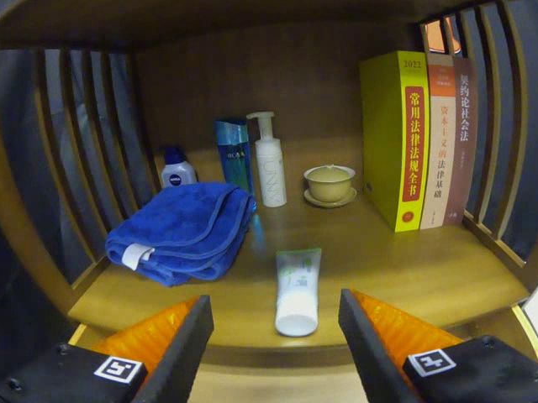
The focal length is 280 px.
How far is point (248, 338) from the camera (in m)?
0.219
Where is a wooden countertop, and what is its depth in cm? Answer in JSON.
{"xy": [402, 269], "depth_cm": 27.9}
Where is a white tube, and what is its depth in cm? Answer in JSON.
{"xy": [298, 291], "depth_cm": 23.6}
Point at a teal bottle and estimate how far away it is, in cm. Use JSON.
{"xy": [234, 154], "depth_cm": 42.5}
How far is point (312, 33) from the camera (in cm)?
38.0
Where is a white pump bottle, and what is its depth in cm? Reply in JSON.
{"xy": [270, 160], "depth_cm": 44.5}
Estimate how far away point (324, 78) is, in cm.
41.4
